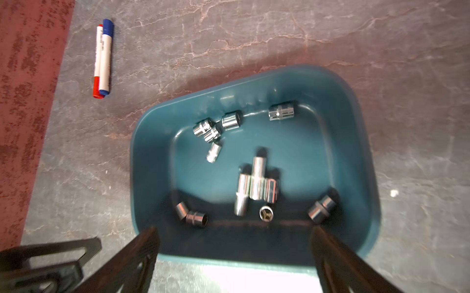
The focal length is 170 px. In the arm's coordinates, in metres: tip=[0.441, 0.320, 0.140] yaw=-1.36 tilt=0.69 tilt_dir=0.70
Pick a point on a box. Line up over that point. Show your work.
Box: pixel (134, 167)
Going straight down, the gripper lands at: (264, 202)
Error right in the image ≈ -0.152 m
Error up in the image ≈ 0.036 m
Image right, in the arm's axes = (cos(yaw), sin(yaw)) = (cos(-1.36), sin(-1.36)) = (0.209, -0.978)
Image up, in the arm's axes = (-sin(yaw), cos(yaw)) = (0.978, 0.209)
Move = error right × image right + error up × image up = -0.152 × (0.209, -0.978) + 0.036 × (0.978, 0.209) = (0.003, 0.156) m
Goal = tip + move = (0.441, 0.320) + (0.003, 0.156) = (0.444, 0.476) m
Distance to move = √(0.003² + 0.156²) = 0.156 m
Lined up before moving (within 0.02 m)? 0.156 ≥ 0.02, so no
